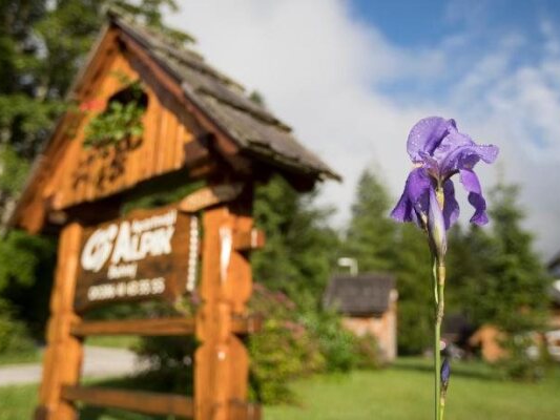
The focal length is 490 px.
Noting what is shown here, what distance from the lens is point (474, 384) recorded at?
13927mm

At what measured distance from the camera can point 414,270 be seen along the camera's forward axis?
41118mm

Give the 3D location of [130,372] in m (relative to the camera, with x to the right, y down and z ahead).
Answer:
(-3.82, 4.16, 12.62)

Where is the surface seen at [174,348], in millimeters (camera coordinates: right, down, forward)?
(-2132, 2806, 9995)

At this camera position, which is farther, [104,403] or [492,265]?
[492,265]

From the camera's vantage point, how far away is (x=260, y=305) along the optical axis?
1022 centimetres

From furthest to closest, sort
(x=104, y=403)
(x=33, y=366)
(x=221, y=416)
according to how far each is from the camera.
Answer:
(x=33, y=366) > (x=104, y=403) > (x=221, y=416)

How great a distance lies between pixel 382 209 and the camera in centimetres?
5022

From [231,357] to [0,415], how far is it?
4.90m

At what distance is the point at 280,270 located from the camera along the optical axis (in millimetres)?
29142

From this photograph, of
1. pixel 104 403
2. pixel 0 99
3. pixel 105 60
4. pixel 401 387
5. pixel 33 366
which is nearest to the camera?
pixel 104 403

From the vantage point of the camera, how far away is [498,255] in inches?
655

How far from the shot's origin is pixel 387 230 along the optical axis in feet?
154

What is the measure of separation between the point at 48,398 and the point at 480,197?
624cm

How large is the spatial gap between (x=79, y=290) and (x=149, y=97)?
8.14ft

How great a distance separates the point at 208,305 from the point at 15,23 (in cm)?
2292

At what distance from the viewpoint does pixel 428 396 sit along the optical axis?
11.0 metres

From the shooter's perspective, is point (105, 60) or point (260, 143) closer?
point (260, 143)

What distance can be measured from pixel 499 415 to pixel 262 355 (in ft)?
13.6

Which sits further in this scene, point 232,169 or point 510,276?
point 510,276

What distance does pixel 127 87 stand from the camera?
6.07m

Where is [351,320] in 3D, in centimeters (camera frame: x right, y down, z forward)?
(429, 665, 2940)

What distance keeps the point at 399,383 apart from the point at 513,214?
7.55 meters
